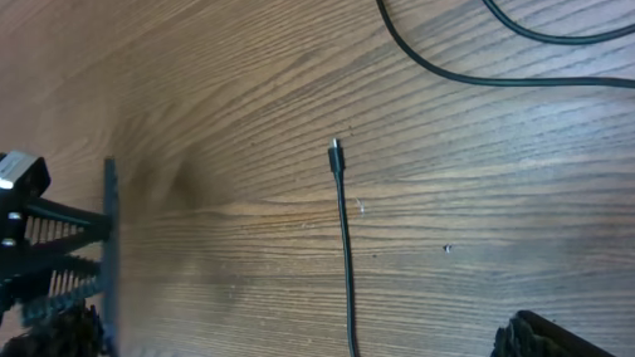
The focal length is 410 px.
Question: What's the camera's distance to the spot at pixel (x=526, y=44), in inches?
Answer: around 10.4 inches

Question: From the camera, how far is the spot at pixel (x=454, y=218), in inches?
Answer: around 11.6 inches

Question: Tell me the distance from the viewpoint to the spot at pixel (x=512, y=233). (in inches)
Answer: around 10.8 inches

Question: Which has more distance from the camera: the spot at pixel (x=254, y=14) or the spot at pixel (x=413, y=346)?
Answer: the spot at pixel (x=254, y=14)

